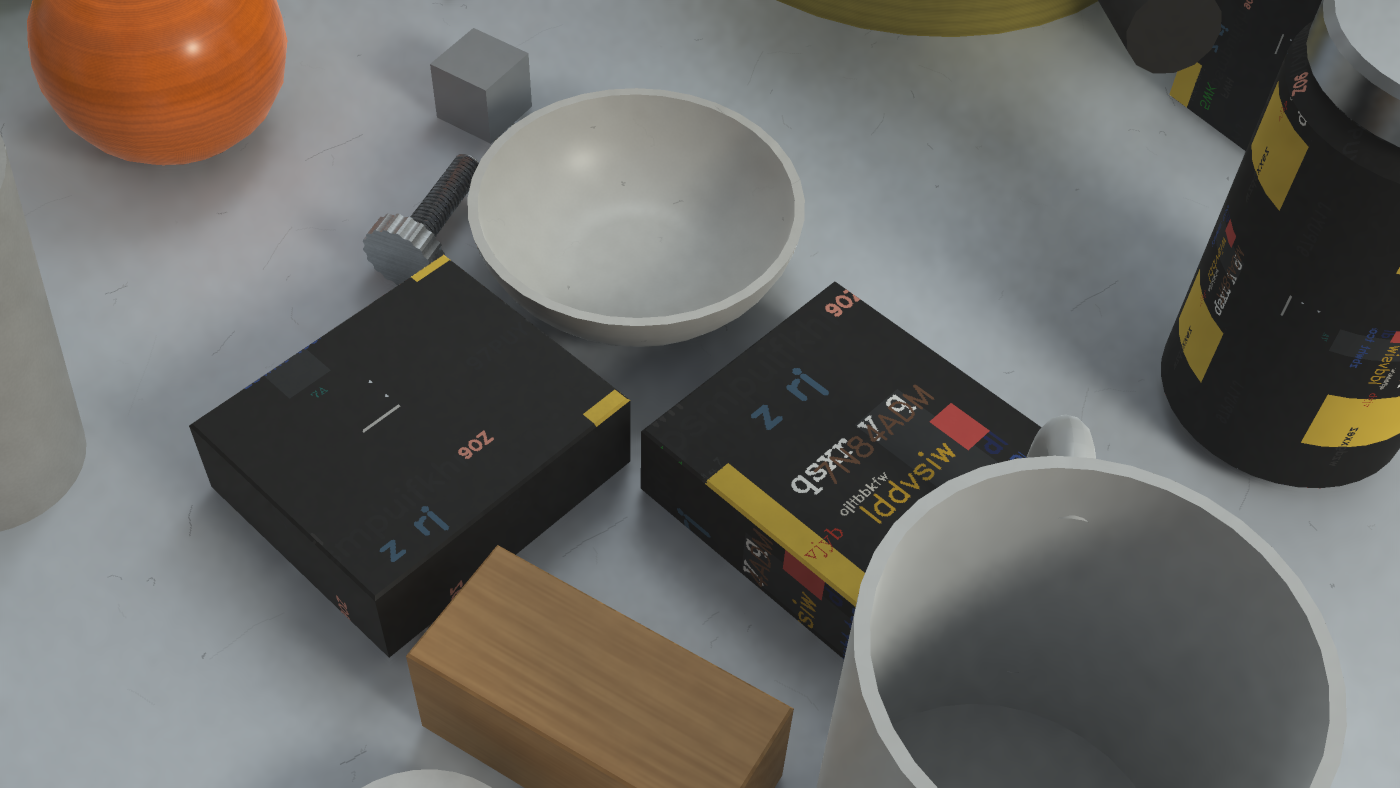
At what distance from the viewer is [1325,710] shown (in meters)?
0.280

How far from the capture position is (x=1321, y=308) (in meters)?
0.382

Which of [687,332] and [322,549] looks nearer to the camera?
[322,549]

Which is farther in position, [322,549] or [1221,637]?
[322,549]

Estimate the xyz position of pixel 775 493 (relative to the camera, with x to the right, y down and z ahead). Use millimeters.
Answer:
(19, 26, 398)

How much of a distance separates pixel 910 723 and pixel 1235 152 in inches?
9.98

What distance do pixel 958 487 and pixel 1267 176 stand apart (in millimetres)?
136

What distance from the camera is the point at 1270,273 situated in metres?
0.388

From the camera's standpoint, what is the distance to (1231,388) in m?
0.419

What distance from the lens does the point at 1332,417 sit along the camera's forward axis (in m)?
0.407

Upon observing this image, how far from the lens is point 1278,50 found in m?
0.496

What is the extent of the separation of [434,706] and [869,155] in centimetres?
24.8

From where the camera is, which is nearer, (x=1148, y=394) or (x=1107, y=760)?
(x=1107, y=760)

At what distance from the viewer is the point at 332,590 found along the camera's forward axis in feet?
1.300

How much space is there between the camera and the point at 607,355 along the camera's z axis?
1.513 feet

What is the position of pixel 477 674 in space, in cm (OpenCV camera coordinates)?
(-5.1, 6.4, 35.3)

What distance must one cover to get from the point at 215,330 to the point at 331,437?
0.273 feet
